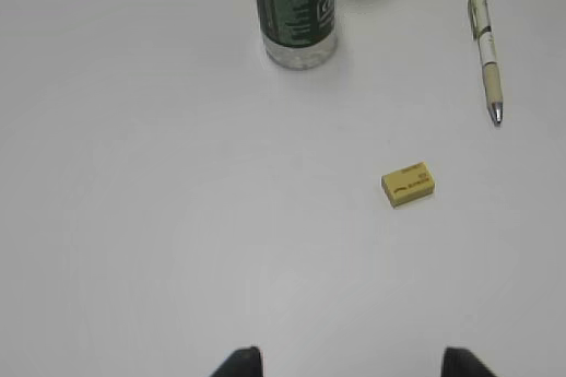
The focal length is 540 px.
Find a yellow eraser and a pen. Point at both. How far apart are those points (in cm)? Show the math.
Yellow eraser: at (407, 185), depth ≈ 37.0 cm
Pen: at (476, 22), depth ≈ 44.4 cm
Gap across the image ≈ 15.6 cm
Depth gap = 44.4 − 37.0 = 7.4 cm
Distance = √(gap across the image² + depth gap²) = √(15.6² + 7.4²) = 17.3 cm
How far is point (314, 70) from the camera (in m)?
0.430
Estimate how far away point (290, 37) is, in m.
0.399
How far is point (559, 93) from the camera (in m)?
0.419
